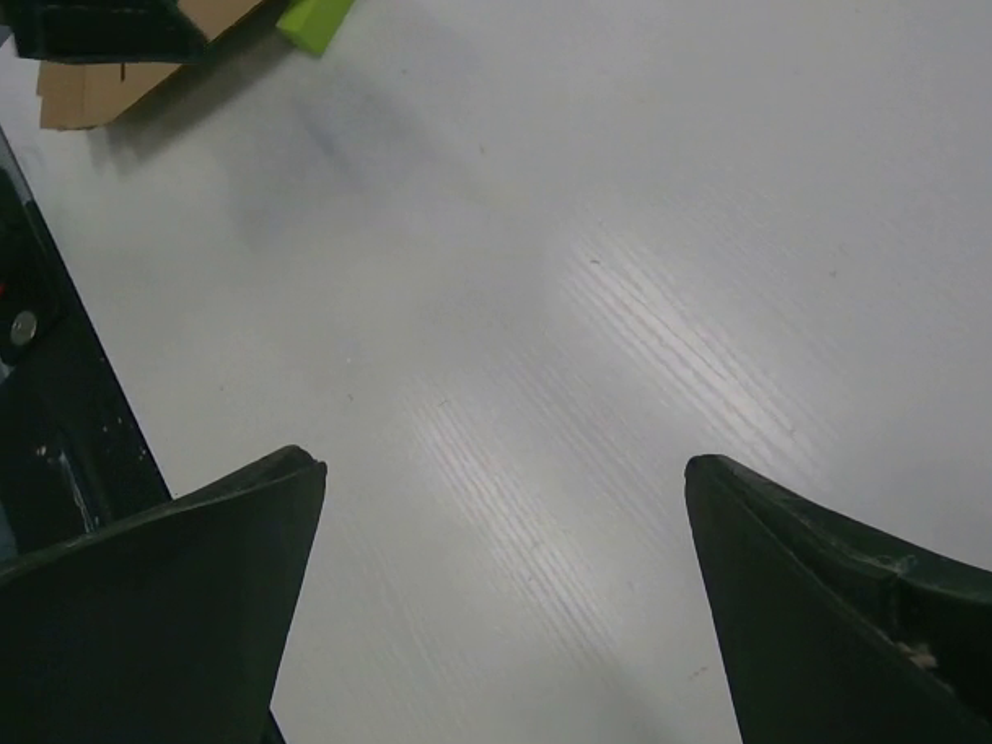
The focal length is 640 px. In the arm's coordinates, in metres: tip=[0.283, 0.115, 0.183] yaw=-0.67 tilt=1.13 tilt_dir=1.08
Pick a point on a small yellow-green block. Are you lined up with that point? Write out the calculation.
Small yellow-green block: at (311, 23)
Spot straight below the gripper: (636, 503)
Gap right in the picture ≈ -0.209 m
Gap up in the picture ≈ 0.330 m
Picture right, in the arm's axes = (cos(yaw), sin(yaw)) = (cos(-0.67), sin(-0.67)) = (0.784, -0.621)
Picture up, in the arm's axes = (-sin(yaw), cos(yaw)) = (0.621, 0.784)
Move = gap right · picture right + gap up · picture up = -0.209 · (0.784, -0.621) + 0.330 · (0.621, 0.784) = (0.041, 0.389) m
Target = tip + move = (0.283, 0.115) + (0.041, 0.389) = (0.324, 0.504) m
Distance to move = √(0.041² + 0.389²) = 0.391 m
Lined up (within 0.02 m)? 0.391 ≥ 0.02, so no
